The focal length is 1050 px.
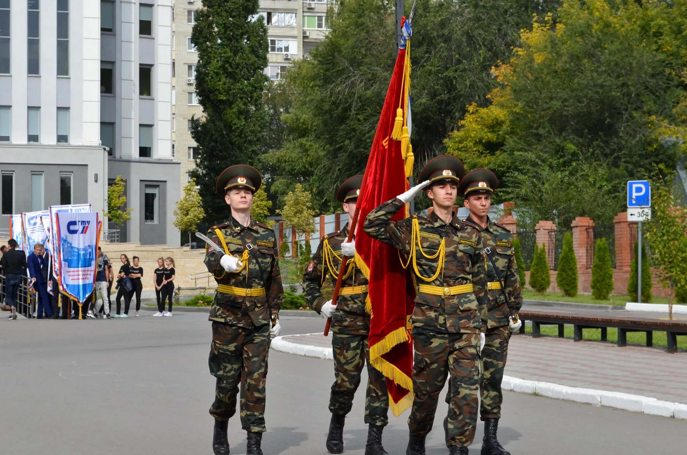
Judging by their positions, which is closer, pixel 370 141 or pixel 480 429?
pixel 480 429

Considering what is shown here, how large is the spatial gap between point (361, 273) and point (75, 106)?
163 ft

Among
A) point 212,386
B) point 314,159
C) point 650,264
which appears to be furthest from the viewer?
point 314,159

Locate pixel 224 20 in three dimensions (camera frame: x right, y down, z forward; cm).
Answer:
(-755, -1314, 6680)

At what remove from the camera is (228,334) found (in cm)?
754

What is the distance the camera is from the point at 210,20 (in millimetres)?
67320

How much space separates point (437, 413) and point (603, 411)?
1653mm

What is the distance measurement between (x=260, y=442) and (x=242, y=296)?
41.0 inches

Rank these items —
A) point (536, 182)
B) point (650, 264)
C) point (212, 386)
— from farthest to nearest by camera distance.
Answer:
point (536, 182) → point (650, 264) → point (212, 386)

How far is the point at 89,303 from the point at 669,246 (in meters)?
14.1

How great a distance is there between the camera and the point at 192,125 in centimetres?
6805

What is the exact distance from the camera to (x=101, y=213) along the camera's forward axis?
5527 cm

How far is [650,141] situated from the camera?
42858 millimetres

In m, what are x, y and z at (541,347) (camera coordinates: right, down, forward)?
(3.09, 1.88, 16.36)

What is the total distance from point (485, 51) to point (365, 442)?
4372 centimetres

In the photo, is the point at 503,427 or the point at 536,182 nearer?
the point at 503,427

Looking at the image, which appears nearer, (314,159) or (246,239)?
(246,239)

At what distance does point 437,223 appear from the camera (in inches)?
274

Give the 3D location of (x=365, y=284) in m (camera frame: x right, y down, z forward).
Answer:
(0.17, 0.44, 8.08)

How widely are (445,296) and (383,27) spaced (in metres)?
44.8

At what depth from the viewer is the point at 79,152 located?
182ft

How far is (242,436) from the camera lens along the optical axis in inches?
346

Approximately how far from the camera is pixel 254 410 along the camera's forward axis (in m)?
7.47
